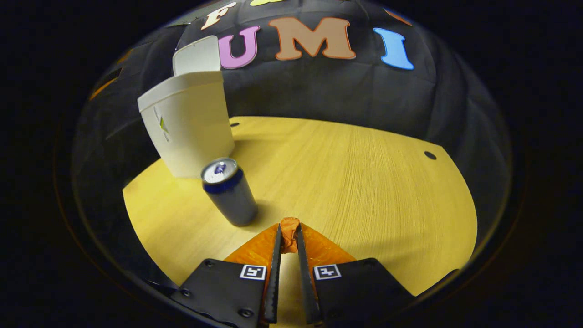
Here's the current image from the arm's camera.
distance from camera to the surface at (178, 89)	17.3 cm
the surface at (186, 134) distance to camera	24.7 cm
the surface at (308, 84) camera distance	56.3 cm
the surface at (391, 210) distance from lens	22.6 cm
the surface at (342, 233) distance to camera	20.7 cm
